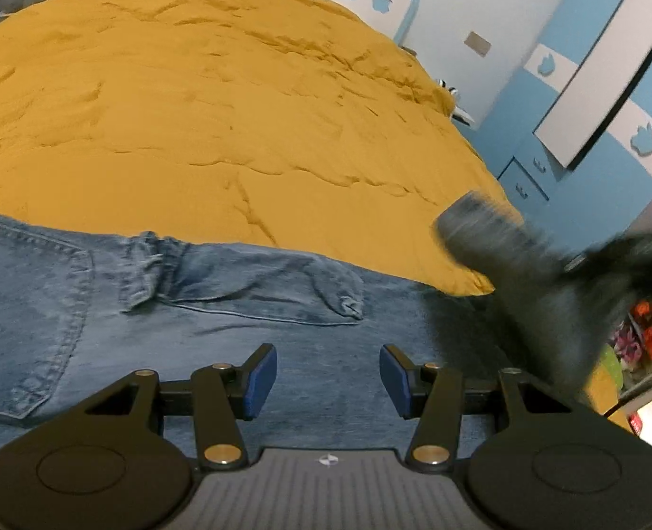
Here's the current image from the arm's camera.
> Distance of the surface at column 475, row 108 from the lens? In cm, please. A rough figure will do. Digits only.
199
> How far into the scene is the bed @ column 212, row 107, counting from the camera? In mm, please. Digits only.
556
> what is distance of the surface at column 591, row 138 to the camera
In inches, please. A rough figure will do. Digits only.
48
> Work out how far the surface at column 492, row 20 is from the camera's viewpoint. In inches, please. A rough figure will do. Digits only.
60
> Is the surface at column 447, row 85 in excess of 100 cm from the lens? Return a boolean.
True
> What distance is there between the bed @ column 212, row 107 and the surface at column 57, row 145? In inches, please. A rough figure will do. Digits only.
11
